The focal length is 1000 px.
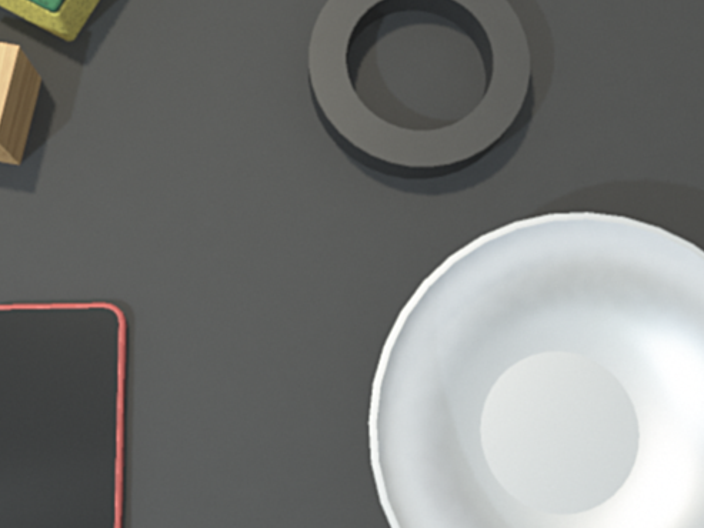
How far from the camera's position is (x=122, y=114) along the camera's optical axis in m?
0.521

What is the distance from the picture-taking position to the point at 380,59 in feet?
1.750

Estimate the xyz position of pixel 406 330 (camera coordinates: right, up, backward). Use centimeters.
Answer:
(2.5, -3.1, -46.3)

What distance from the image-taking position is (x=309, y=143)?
52.3 cm

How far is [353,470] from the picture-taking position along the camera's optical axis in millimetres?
494

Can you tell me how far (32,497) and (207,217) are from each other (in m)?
0.159

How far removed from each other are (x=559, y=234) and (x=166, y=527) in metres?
0.235

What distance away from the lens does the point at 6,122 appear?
483 millimetres

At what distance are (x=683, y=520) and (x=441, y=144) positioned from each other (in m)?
0.216

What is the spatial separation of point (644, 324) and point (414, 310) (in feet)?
0.409

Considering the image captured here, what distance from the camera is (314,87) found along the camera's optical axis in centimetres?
50.4

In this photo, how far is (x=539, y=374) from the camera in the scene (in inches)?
19.78

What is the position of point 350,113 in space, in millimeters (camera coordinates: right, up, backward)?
(-1, 76, -502)

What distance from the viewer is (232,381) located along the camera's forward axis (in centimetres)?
49.9
